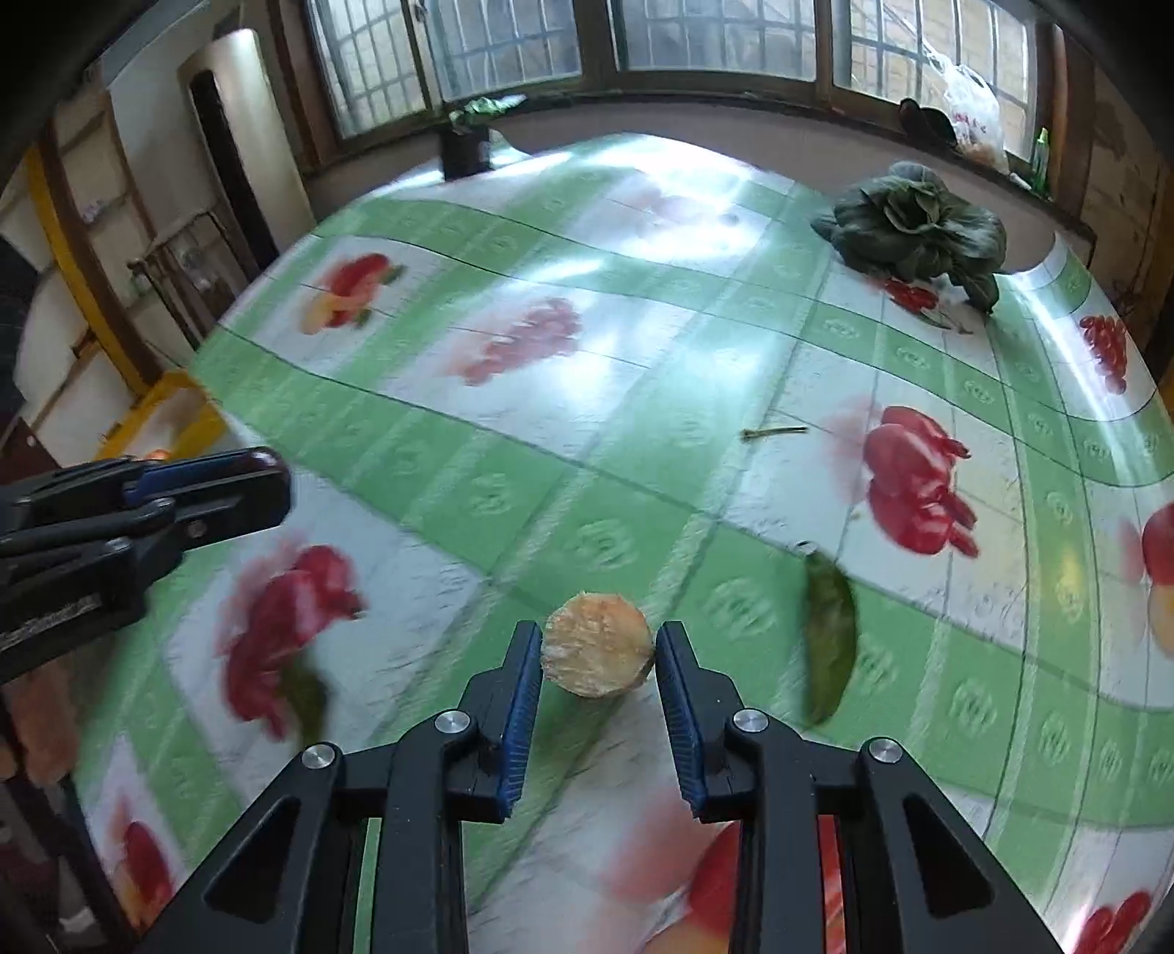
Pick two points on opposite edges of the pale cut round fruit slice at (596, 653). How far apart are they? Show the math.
Real span ≈ 2.8 cm
Edges: (594, 697), (600, 594)
Span in pixels = √((600 − 594)² + (697 − 594)²) = 103 px
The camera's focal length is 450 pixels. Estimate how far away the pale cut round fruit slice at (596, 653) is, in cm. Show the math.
Distance from the camera = focal length × real span / span in pixels = 450 × 2.8 / 103 = 12.2 cm
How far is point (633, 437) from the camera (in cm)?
19.0
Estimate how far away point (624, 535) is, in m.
0.163
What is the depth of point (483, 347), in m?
0.245
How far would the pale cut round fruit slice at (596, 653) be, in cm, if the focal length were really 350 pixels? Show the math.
Distance from the camera = focal length × real span / span in pixels = 350 × 2.8 / 103 = 9.5 cm
